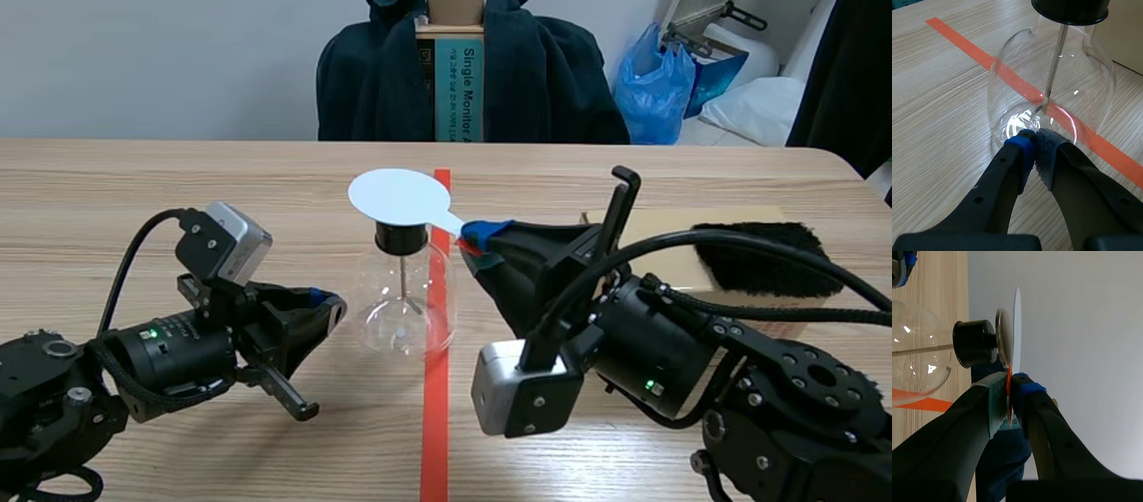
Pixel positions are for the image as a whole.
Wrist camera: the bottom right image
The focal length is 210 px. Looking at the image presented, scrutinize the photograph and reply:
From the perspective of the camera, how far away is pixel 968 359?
16.5 centimetres

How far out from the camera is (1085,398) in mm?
1069

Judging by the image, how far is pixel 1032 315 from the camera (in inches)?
34.18

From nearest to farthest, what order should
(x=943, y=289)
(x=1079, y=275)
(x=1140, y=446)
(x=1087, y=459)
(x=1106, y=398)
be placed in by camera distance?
(x=1087, y=459)
(x=943, y=289)
(x=1079, y=275)
(x=1106, y=398)
(x=1140, y=446)

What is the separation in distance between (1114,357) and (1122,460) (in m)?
0.798

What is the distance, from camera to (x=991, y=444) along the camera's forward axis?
51.4 cm

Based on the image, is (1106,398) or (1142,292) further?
(1106,398)

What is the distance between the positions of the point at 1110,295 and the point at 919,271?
2.436ft

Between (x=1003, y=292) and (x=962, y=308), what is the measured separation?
0.372m

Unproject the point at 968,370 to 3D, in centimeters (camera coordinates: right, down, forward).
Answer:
(-11.5, -1.3, 49.9)

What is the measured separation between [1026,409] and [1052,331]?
2.760ft

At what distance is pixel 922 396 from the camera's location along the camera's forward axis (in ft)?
0.967

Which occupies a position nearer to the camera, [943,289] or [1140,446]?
[943,289]

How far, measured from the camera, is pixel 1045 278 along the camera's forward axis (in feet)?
2.626

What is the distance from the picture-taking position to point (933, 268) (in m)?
0.385

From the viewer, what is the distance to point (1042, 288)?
32.15 inches

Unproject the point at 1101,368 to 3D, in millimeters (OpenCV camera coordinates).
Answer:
(408, -37, 976)
